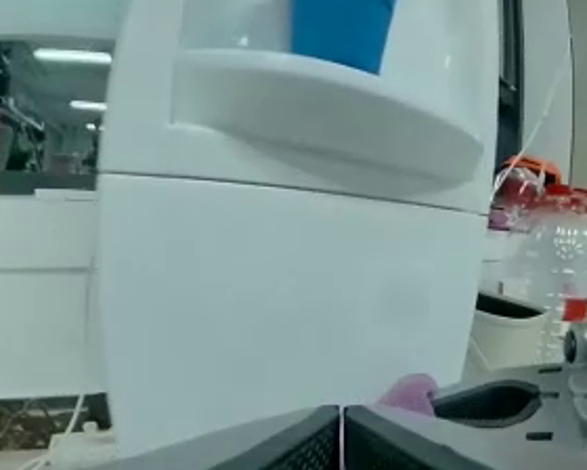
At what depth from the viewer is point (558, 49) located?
1041mm

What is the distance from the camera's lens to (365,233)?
19.1 cm

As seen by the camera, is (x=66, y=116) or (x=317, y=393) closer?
(x=317, y=393)

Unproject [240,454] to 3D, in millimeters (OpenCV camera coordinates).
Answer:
(-15, 57, 73)

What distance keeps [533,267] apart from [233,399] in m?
0.852

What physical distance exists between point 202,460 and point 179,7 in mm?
180

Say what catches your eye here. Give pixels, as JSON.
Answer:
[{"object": "water dispenser", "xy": [290, 223]}]

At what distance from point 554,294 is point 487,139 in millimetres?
639

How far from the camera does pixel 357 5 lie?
13.9 centimetres

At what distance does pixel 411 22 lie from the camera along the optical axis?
0.753ft

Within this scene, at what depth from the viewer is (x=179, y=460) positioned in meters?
0.071

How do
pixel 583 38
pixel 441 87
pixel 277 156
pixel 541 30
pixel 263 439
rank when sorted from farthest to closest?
pixel 541 30
pixel 583 38
pixel 441 87
pixel 277 156
pixel 263 439

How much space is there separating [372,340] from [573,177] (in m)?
1.415

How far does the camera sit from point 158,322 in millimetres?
144

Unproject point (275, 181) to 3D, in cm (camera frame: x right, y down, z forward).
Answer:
(-0.9, -2.7, 16.2)

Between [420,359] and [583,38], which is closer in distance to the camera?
[420,359]

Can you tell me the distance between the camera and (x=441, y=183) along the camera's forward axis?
217mm

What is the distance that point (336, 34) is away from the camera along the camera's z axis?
0.144 meters
